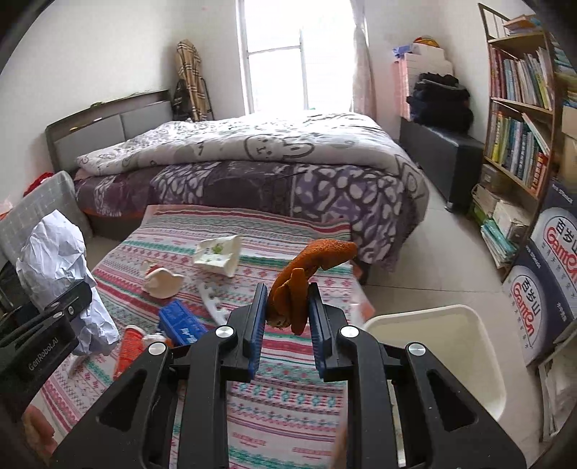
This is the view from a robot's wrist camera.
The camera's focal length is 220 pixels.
At which pixel can you see a torn white carton, and how far away, in centimetres? (Use "unknown" if it's out of view.) x=218, y=254, 38.0 centimeters
Where in the image do you see a bed, and how far from the camera (in centimetres)? (Use "unknown" if it's out of view.) x=252, y=172, 56.3 centimeters
At which pixel can you see a cream plastic bin, and how far away, in centimetres? (Use "unknown" if it's out of view.) x=450, y=346, 28.3 centimeters
Find a blue box and give the pixel. (Use "unknown" if it's out of view.) x=180, y=320
